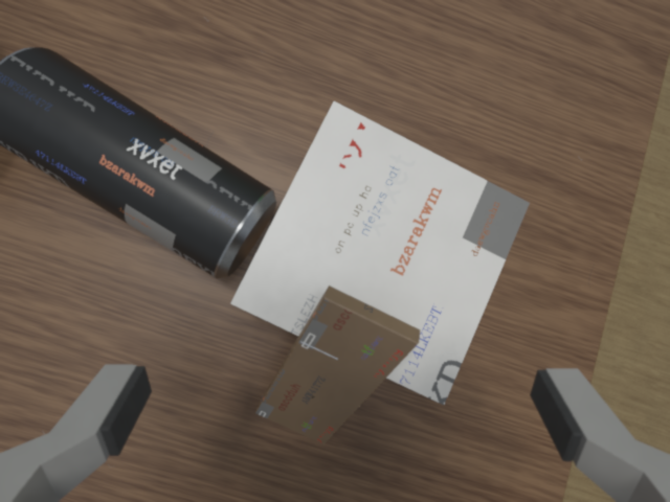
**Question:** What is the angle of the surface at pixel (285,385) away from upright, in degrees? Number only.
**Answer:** 43

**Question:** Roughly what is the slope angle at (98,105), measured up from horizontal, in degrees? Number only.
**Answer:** 29

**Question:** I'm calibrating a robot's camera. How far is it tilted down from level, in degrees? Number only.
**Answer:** 82

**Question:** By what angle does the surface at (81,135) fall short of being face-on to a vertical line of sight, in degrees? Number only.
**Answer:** 7

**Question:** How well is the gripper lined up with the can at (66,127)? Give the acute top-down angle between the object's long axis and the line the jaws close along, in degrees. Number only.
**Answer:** 31

